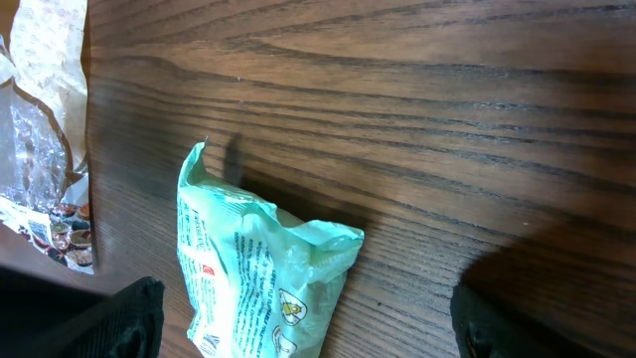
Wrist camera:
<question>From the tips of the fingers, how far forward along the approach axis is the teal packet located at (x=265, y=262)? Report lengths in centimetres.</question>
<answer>Along the tool axis, the teal packet located at (x=265, y=262) sits beyond the tool tip by 1.5 cm.</answer>
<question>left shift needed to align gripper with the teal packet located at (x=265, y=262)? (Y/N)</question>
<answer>Y</answer>
